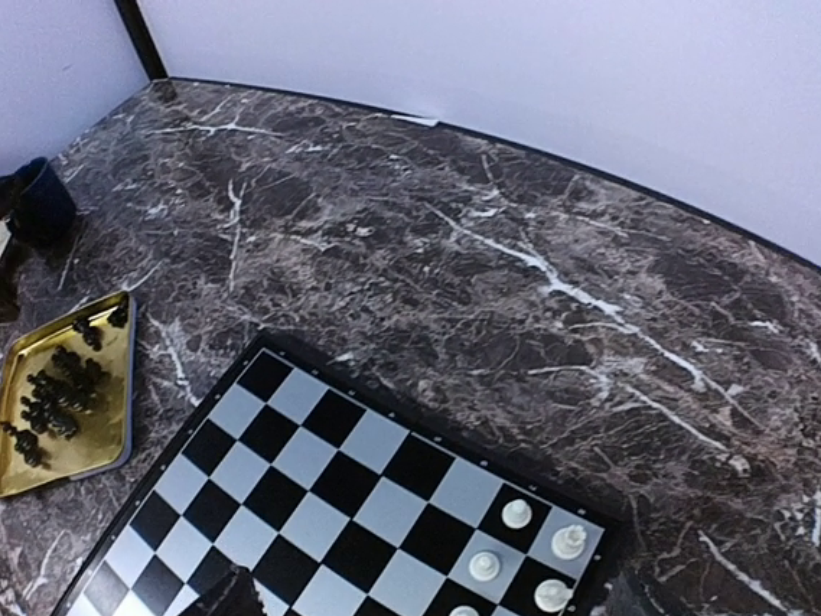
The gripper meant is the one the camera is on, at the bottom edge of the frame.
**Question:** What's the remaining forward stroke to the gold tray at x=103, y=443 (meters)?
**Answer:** 0.198 m

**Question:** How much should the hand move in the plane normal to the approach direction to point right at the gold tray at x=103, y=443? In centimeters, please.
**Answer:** 26.2 cm to the left / 12.2 cm down

